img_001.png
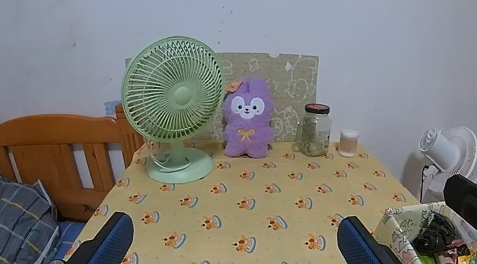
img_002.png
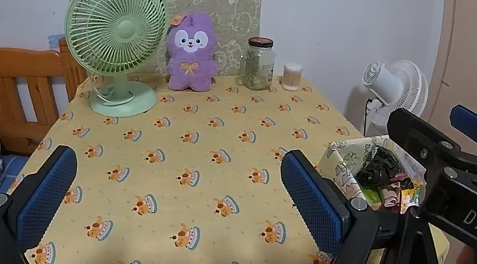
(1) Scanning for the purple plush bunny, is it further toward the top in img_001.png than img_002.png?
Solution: No
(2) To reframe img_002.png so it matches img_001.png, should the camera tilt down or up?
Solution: Up
